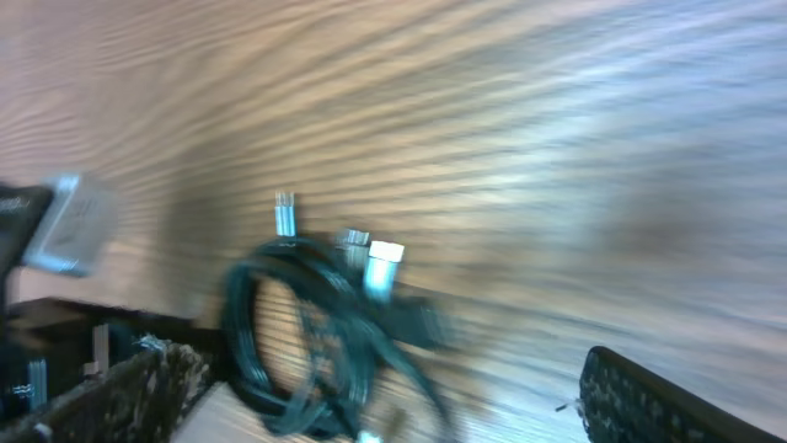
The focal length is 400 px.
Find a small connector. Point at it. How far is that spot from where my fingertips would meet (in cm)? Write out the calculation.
Where the fingertips would meet: at (388, 366), depth ≈ 9.5 cm
Small connector: at (285, 197), depth ≈ 21.0 cm
Ahead = object depth - fingertip depth = 21.0 - 9.5 = 11.5 cm
Right of the fingertips ≈ -5.4 cm
Down from the fingertips ≈ -4.7 cm
Straight-line distance = √(ahead² + right² + down²) = √(11.5² + (-5.4)² + (-4.7)²) = 13.5 cm
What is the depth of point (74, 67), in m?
0.317
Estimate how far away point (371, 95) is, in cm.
18.0
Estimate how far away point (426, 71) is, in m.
0.166
